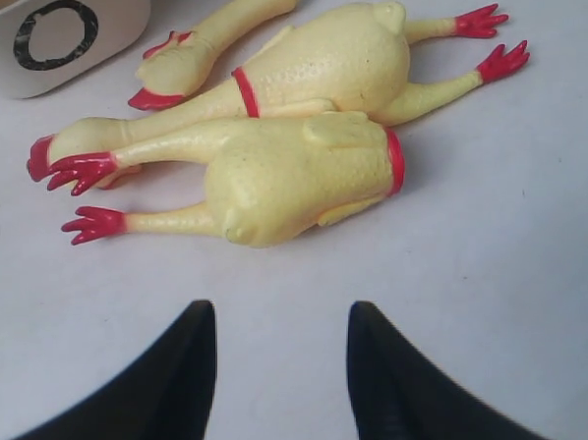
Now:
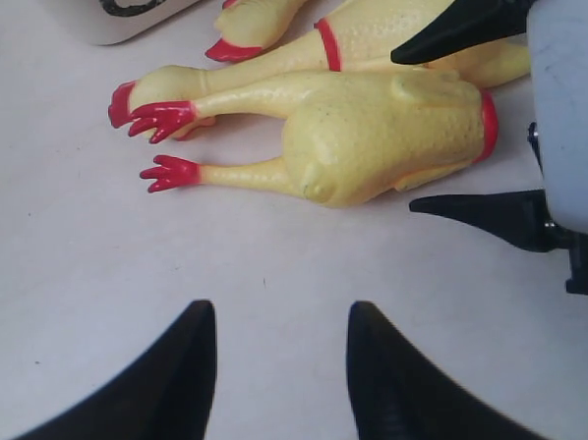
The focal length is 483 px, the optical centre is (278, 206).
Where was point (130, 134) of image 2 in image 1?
[49, 187]
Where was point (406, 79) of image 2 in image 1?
[317, 123]
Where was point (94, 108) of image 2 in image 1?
[14, 162]
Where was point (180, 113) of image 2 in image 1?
[100, 164]
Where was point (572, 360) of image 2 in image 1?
[492, 377]
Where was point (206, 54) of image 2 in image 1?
[129, 103]
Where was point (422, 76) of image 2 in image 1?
[331, 119]
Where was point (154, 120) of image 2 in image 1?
[74, 172]
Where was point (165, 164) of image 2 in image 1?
[89, 215]
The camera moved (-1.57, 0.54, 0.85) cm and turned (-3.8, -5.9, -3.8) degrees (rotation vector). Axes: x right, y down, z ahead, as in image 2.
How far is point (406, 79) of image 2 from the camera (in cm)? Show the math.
Same point in image 1: (317, 123)
Lens distortion: small
Corrected for the turn = (317, 123) rotated by (3.8, 5.9, 3.8) degrees = (375, 93)
Parallax in x = 375 − 406 = -31 px
Pixels from centre = 375 − 278 = 97 px
Depth = (focal length × move right − pixels from centre × move ahead) ÷ parallax = (483 × (-1.57) − 97 × 0.85) ÷ (-31) = (-758.31 − 82.45) ÷ (-31) = -840.76 ÷ (-31) = 27.1 cm
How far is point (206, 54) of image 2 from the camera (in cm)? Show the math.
Same point in image 1: (129, 103)
Lens distortion: small
Corrected for the turn = (129, 103) rotated by (3.8, 5.9, 3.8) degrees = (188, 64)
Parallax in x = 188 − 206 = -18 px
Pixels from centre = 188 − 278 = -90 px
Depth = (focal length × move right − pixels from centre × move ahead) ÷ parallax = (483 × (-1.57) − (-90) × 0.85) ÷ (-18) = (-758.31 − (-76.5)) ÷ (-18) = -681.81 ÷ (-18) = 37.9 cm
